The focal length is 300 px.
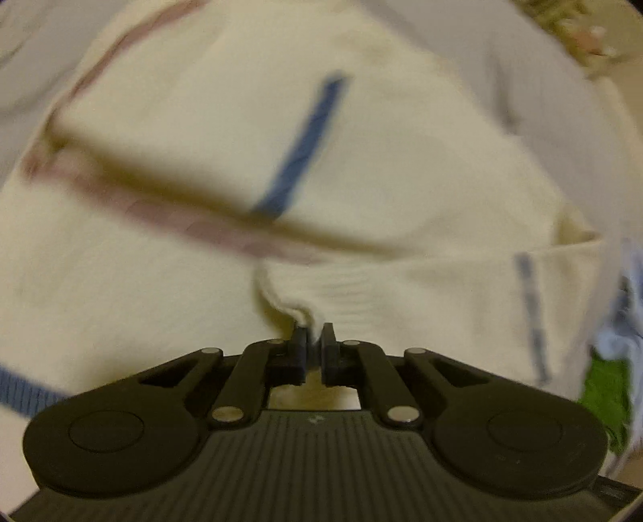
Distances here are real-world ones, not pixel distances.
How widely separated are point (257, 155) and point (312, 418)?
0.158 meters

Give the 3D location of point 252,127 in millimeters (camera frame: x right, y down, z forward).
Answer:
(-42, -86, 182)

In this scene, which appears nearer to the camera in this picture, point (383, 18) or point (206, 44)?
point (206, 44)

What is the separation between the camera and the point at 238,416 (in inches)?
2.40

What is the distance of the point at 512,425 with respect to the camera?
5.1 cm

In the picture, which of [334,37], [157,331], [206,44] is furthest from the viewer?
[334,37]

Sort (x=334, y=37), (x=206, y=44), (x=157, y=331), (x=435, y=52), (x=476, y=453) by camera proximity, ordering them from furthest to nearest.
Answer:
1. (x=435, y=52)
2. (x=334, y=37)
3. (x=206, y=44)
4. (x=157, y=331)
5. (x=476, y=453)

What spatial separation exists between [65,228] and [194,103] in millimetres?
112

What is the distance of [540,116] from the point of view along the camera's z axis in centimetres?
36.2

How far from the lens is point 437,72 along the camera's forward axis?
0.280 m

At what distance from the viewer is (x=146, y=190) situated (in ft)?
0.496

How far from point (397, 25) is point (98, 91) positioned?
1.089 ft

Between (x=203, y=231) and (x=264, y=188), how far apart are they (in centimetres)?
4.5

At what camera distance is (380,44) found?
0.252 metres

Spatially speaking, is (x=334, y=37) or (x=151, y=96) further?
(x=334, y=37)

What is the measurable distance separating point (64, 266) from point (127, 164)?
0.228 feet

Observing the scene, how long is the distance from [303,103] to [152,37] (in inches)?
5.38

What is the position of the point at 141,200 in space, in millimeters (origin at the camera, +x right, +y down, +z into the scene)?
(-100, -33, 150)

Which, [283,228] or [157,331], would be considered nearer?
[157,331]

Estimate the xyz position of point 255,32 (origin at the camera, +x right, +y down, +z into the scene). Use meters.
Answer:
(-0.051, -0.191, 0.197)

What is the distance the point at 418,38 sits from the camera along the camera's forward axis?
0.288 m

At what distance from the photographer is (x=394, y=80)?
0.801 feet

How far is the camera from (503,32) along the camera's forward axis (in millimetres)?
452
